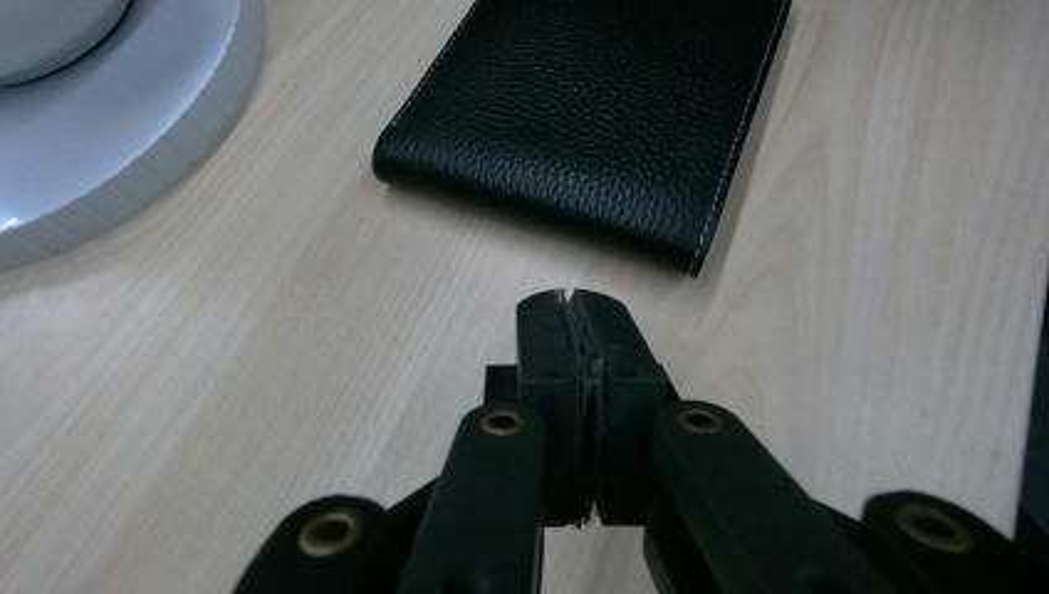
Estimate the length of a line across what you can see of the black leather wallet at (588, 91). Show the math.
True size ≈ 10.3 cm
Edges: (444, 47), (742, 138)
Size in the image = √((742 − 444)² + (138 − 47)²) = 312 px
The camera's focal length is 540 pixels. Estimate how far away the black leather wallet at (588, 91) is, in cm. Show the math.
Distance from the camera = focal length × true size / size in the image = 540 × 10.3 / 312 = 17.8 cm
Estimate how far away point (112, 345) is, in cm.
15.8
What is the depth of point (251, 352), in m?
0.153
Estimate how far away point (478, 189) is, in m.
0.158
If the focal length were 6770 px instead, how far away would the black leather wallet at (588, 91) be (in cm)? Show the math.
Distance from the camera = focal length × true size / size in the image = 6770 × 10.3 / 312 = 223.5 cm
